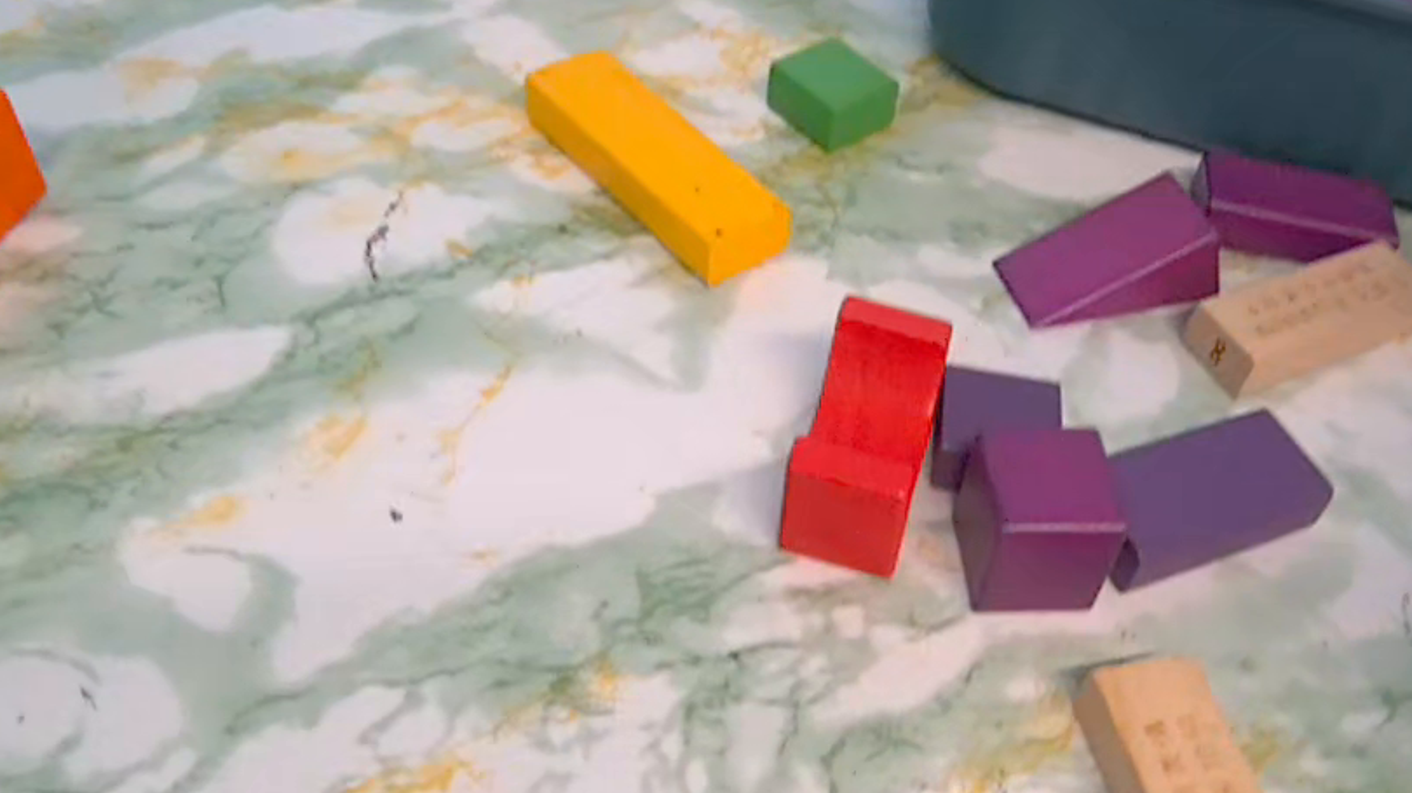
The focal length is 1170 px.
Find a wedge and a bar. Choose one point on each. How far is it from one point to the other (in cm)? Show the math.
Wedge: pixel (1111, 248), depth ≈ 34.1 cm
Bar: pixel (1289, 208), depth ≈ 36.3 cm
Offset across the image ≈ 6.3 cm
Depth offset = 36.3 − 34.1 = 2.2 cm
Distance = √(offset across the image² + depth offset²) = √(6.3² + 2.2²) = 6.7 cm
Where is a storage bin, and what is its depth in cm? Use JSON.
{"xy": [1235, 54], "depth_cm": 36.3}
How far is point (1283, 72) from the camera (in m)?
0.363
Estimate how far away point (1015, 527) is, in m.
0.253
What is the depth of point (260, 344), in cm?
29.8
